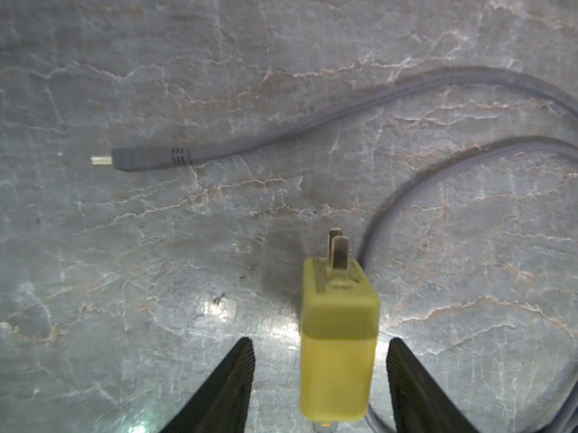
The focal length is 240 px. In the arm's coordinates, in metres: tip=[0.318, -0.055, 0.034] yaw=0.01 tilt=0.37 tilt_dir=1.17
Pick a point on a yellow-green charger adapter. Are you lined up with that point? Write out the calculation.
Yellow-green charger adapter: pixel (339, 325)
Where the gripper would land: (317, 350)
Offset right in the image: about 0.005 m
Offset up in the image: about 0.016 m
Image right, in the arm's axes = (cos(yaw), sin(yaw)) = (cos(0.01), sin(0.01)) = (1.000, 0.010)
Image up, in the arm's axes = (-sin(yaw), cos(yaw)) = (-0.010, 1.000)
Move = offset right * image right + offset up * image up = 0.005 * (1.000, 0.010) + 0.016 * (-0.010, 1.000) = (0.005, 0.016) m
Goal = tip + move = (0.318, -0.055) + (0.005, 0.016) = (0.323, -0.039) m
Distance to move = sqrt(0.005^2 + 0.016^2) = 0.017 m
Lined up (within 0.02 m)? 0.017 < 0.02, so yes
